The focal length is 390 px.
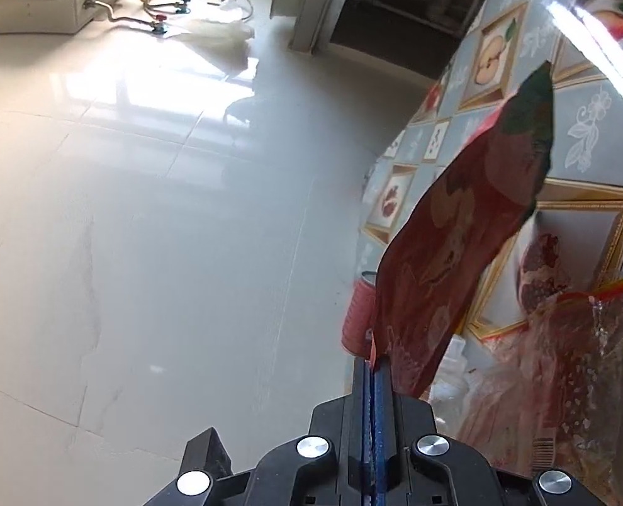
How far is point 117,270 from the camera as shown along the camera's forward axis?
2.036 feet

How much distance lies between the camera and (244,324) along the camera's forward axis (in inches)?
24.80

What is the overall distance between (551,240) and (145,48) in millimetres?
1117

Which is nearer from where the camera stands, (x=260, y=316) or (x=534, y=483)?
(x=534, y=483)

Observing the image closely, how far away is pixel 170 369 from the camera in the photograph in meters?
0.565

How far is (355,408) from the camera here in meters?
0.096

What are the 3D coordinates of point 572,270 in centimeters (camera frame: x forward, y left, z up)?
(19.0, -15.3, -0.9)

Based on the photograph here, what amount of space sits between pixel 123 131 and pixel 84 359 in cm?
49.6

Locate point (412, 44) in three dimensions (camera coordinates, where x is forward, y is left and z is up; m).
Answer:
(1.171, -0.321, 0.732)

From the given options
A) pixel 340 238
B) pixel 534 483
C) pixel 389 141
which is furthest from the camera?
pixel 389 141

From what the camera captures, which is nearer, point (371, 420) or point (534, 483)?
point (534, 483)

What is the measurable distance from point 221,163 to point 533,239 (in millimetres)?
665

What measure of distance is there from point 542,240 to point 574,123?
0.089 meters

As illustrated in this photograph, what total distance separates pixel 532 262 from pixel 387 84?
3.205ft

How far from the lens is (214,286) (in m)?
0.650

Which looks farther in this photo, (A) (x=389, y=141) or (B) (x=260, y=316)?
(A) (x=389, y=141)

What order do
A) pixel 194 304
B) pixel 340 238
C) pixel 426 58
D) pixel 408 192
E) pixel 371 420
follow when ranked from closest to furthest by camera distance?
pixel 371 420 → pixel 408 192 → pixel 194 304 → pixel 340 238 → pixel 426 58

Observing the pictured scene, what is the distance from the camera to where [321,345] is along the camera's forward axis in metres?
0.640

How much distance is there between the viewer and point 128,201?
68.9 cm

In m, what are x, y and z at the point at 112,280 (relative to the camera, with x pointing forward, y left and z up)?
(0.610, 0.350, -0.042)

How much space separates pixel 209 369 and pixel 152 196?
351mm

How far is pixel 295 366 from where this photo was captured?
61.4 cm

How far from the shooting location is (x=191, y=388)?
559 mm
